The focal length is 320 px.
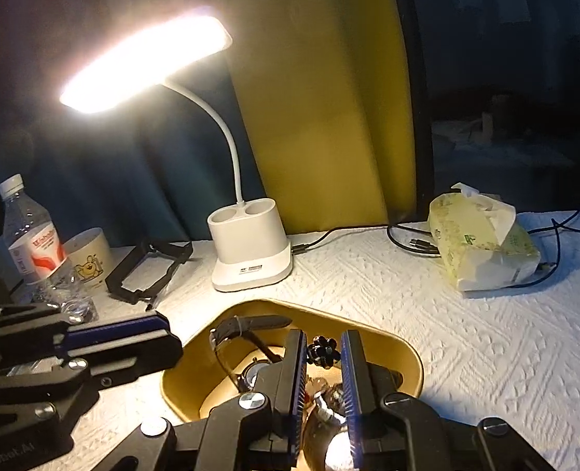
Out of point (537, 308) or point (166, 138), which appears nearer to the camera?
point (537, 308)

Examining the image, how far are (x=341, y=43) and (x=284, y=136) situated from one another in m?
0.14

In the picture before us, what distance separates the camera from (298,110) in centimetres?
35.8

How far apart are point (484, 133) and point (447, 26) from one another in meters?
0.16

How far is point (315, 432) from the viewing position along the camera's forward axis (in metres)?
0.13

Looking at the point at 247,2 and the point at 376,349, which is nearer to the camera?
the point at 376,349

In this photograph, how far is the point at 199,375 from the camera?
225mm

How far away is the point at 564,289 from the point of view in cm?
22.4

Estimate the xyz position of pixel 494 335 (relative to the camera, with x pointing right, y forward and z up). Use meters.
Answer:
(0.167, 0.214, -0.081)

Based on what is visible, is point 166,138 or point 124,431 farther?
point 166,138

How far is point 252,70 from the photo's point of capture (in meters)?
0.35

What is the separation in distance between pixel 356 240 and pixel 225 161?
8.55 inches

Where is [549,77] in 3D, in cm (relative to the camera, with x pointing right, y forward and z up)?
(36.7, 30.7, 24.5)

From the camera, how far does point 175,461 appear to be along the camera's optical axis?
2.46 inches

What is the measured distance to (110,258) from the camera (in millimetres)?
465

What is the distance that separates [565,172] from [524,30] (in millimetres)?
229

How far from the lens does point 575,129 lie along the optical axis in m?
0.32

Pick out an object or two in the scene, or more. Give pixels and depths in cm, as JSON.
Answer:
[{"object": "tabletop", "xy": [507, 357], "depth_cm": 19.0}, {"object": "dark blue curtain", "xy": [81, 165], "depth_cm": 49.5}, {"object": "lit white desk lamp", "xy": [247, 248], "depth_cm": 39.5}, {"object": "yellow curtain", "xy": [325, 87], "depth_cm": 32.9}]
